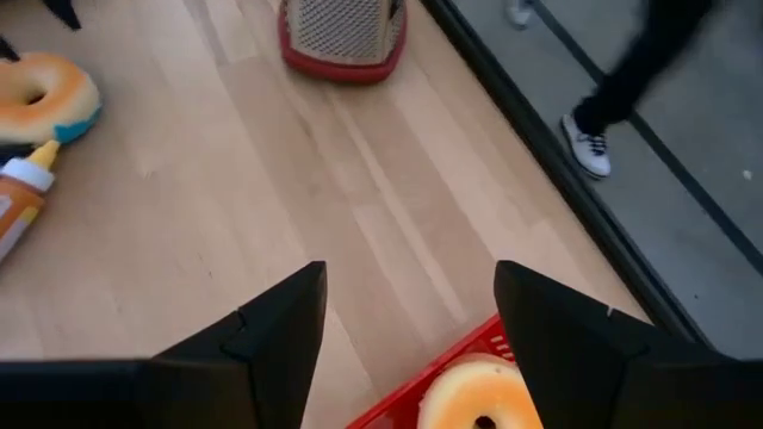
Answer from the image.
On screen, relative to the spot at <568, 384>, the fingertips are higher.
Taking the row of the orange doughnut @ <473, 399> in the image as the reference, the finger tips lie above it.
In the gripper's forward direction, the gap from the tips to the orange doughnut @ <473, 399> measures 83 millimeters.
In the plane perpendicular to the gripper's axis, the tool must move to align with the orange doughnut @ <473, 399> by 46 millimeters right and 133 millimeters down.
